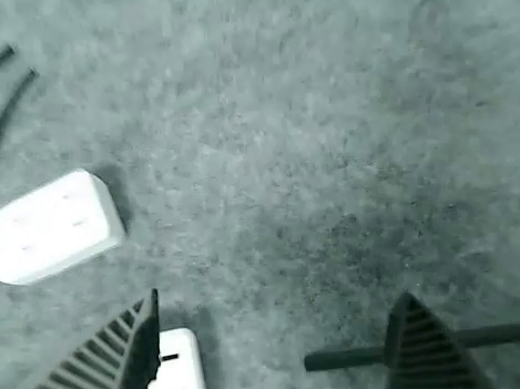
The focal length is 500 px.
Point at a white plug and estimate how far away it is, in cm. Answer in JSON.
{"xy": [65, 222], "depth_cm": 18.9}
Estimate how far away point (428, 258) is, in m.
0.174
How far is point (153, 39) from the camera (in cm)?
22.2
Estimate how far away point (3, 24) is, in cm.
24.5
